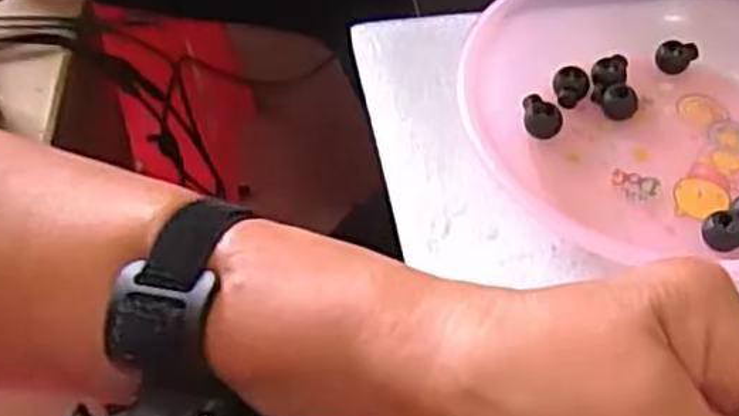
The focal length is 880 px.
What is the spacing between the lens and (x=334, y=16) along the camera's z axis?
3.327ft

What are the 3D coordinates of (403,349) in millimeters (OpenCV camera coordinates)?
(11, 40, 258)

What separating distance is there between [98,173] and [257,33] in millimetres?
714

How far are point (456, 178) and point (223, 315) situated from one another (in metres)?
0.136

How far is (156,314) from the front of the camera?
11.63 inches

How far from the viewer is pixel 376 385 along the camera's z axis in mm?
270

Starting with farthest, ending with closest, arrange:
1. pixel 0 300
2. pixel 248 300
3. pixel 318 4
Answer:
1. pixel 318 4
2. pixel 0 300
3. pixel 248 300

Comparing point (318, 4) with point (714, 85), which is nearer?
point (714, 85)

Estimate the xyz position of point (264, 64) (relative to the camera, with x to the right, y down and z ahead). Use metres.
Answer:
(-0.113, -0.164, 1.039)

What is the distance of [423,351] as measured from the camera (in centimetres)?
25.4

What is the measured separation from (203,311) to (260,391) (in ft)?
0.103

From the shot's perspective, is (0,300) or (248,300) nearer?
(248,300)

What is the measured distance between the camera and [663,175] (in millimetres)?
384

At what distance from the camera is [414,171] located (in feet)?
1.307

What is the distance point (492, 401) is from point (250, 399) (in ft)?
0.306

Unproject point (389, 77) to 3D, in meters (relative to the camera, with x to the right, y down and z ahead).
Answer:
(0.011, -0.064, 0.433)

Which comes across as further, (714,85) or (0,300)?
(714,85)

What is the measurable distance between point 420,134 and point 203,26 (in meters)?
0.621

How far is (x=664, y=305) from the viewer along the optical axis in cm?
23.4

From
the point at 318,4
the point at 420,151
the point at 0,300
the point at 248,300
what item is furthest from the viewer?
the point at 318,4

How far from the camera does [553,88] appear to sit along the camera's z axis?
411mm

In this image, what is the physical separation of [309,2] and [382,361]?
2.591 ft

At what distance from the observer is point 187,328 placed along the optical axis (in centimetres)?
29.5
